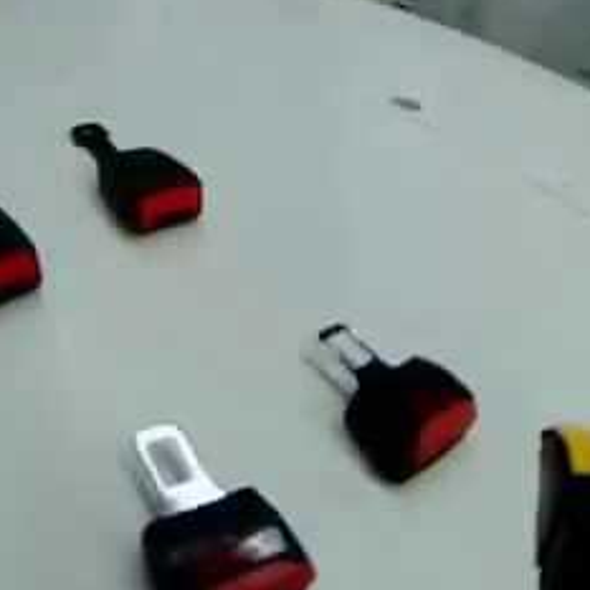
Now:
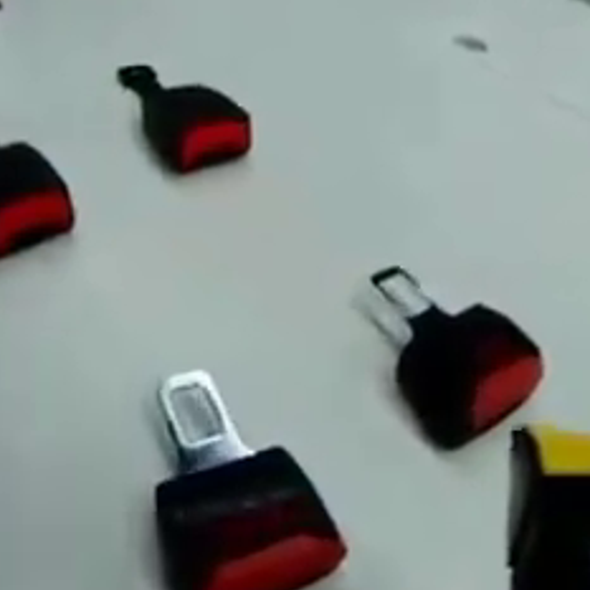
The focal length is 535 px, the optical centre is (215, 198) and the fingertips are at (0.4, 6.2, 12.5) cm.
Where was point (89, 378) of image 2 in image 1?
[68, 431]
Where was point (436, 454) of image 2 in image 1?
[384, 489]
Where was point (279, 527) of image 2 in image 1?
[256, 556]
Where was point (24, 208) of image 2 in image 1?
out of view
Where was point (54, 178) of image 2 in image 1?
[21, 238]
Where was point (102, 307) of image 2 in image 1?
[72, 364]
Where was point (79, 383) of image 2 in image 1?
[59, 436]
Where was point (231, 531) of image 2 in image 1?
[213, 563]
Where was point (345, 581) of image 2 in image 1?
out of view
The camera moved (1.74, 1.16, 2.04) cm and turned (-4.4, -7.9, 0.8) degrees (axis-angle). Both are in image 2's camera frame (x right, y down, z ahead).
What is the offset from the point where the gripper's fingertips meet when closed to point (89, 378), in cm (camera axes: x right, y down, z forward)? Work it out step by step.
Match in image 1: (68, 431)
Lens distortion: too large to triangulate
Depth by eye ≈ 20.0 cm
Right of the camera ≈ -5.0 cm
Down from the camera ≈ 7.1 cm
From the fingertips = (right, down, depth) - fingertips = (-5.0, 7.1, 20.0) - (0.4, 6.2, 12.5) = (-5.4, 0.9, 7.5) cm
If I closed now, would that point be between the fingertips? no
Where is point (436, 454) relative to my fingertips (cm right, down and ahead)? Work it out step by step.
Match in image 1: (384, 489)
Lens distortion: too large to triangulate
Depth by eye ≈ 17.3 cm
Right of the camera ≈ 8.4 cm
Down from the camera ≈ 9.7 cm
From the fingertips = (right, down, depth) - fingertips = (8.4, 9.7, 17.3) - (0.4, 6.2, 12.5) = (8.0, 3.5, 4.8) cm
If I closed now, would that point be between the fingertips? no
